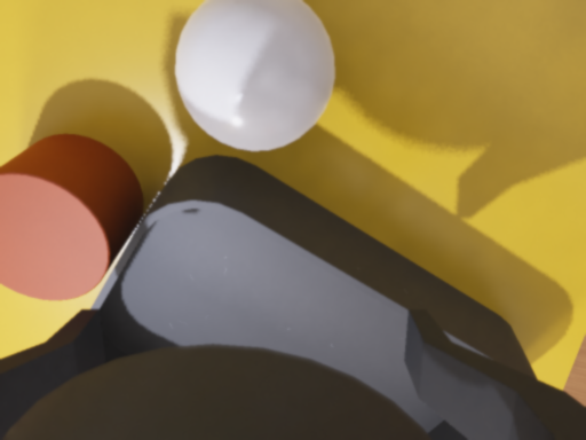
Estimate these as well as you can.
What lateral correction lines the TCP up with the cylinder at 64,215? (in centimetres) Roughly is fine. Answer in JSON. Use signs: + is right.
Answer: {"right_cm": -5}
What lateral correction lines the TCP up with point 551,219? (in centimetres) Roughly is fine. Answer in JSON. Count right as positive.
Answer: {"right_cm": 10}
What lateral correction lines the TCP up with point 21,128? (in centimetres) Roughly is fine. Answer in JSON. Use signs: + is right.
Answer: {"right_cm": -8}
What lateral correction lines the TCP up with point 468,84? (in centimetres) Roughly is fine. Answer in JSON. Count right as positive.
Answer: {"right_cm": 6}
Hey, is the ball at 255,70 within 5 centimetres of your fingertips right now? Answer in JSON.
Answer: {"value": false}
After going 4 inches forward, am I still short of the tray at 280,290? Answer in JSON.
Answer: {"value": false}
